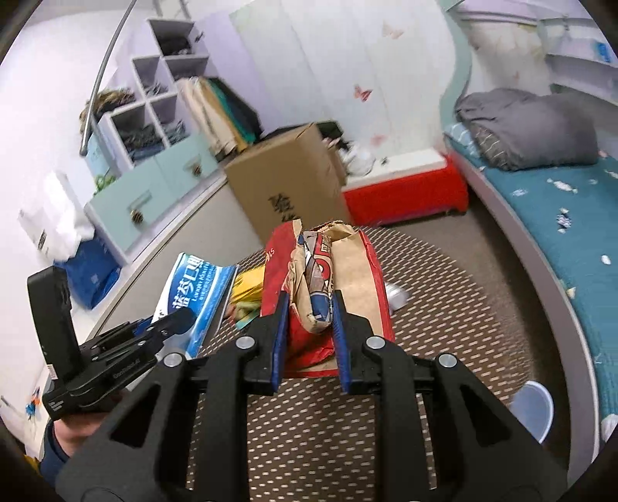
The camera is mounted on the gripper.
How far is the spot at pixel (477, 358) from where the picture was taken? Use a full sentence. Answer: The estimated depth of the spot at pixel (477, 358) from the camera is 181 millimetres.
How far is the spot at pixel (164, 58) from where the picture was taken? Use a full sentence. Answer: The estimated depth of the spot at pixel (164, 58) from the camera is 859 millimetres.
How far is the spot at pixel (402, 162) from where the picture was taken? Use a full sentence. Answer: The estimated depth of the spot at pixel (402, 162) from the camera is 1421 millimetres.
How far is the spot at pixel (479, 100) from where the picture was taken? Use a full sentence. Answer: The estimated depth of the spot at pixel (479, 100) from the camera is 1007 millimetres.
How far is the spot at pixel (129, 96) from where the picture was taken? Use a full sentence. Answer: The estimated depth of the spot at pixel (129, 96) from the camera is 730 millimetres.
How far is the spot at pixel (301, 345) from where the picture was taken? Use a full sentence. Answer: The estimated depth of the spot at pixel (301, 345) from the camera is 104 millimetres.
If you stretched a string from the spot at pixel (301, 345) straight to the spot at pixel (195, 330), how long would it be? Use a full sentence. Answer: The straight-line distance between the spot at pixel (301, 345) and the spot at pixel (195, 330) is 137 millimetres.
